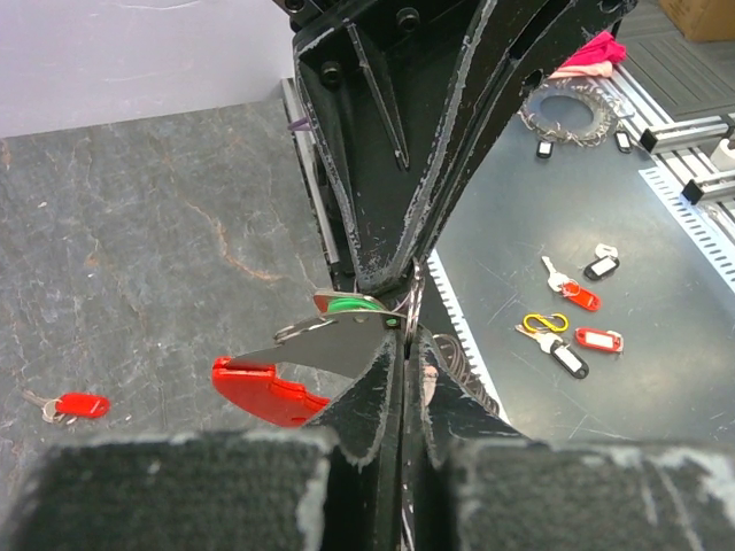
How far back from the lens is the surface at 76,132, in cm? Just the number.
74.7
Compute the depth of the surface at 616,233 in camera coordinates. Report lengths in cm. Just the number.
62.1
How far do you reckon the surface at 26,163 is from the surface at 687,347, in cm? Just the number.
86.8
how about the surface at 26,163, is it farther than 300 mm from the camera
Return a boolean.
true
